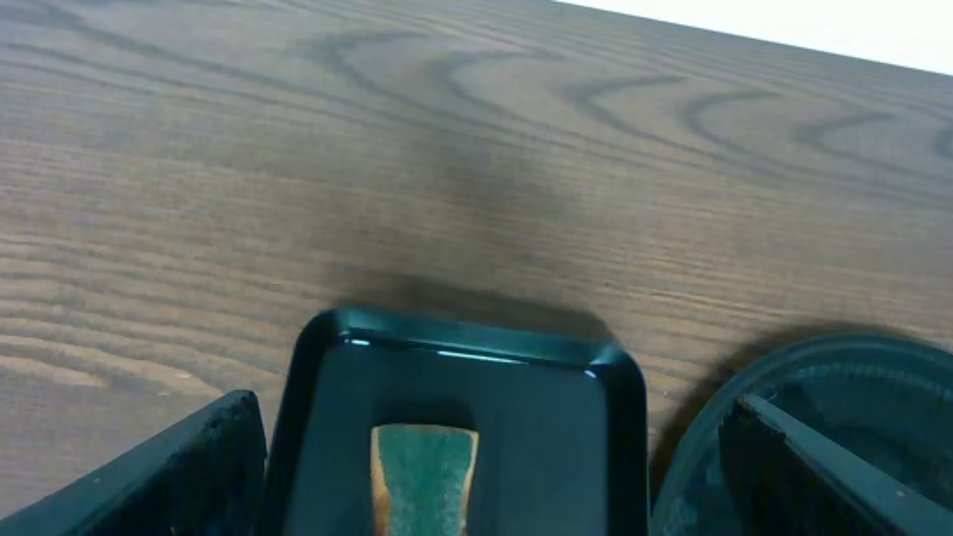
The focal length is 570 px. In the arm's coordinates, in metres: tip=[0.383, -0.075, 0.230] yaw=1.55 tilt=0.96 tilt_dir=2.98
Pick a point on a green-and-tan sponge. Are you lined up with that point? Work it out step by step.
Green-and-tan sponge: at (425, 472)
Going straight down, the gripper lands at: (410, 489)
Error right in the image ≈ 0.007 m
Error up in the image ≈ 0.008 m
Image right, in the arm's axes = (cos(yaw), sin(yaw)) = (cos(1.55), sin(1.55)) = (0.021, 1.000)
Image up, in the arm's axes = (-sin(yaw), cos(yaw)) = (-1.000, 0.021)
Move = error right × image right + error up × image up = 0.007 × (0.021, 1.000) + 0.008 × (-1.000, 0.021) = (-0.008, 0.007) m
Target = tip + move = (0.383, -0.075) + (-0.008, 0.007) = (0.375, -0.068) m
Distance to move = √((-0.008)² + 0.007²) = 0.011 m
Lined up (within 0.02 m)? 0.011 < 0.02, so yes
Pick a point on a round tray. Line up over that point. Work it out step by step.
Round tray: at (908, 388)
Going straight down, the gripper lands at: (410, 489)
Error right in the image ≈ 0.325 m
Error up in the image ≈ 0.065 m
Image right, in the arm's axes = (cos(yaw), sin(yaw)) = (cos(1.55), sin(1.55)) = (0.021, 1.000)
Image up, in the arm's axes = (-sin(yaw), cos(yaw)) = (-1.000, 0.021)
Move = error right × image right + error up × image up = 0.325 × (0.021, 1.000) + 0.065 × (-1.000, 0.021) = (-0.058, 0.326) m
Target = tip + move = (0.383, -0.075) + (-0.058, 0.326) = (0.325, 0.251) m
Distance to move = √((-0.058)² + 0.326²) = 0.331 m
Lined up before moving (within 0.02 m)? 0.331 ≥ 0.02, so no
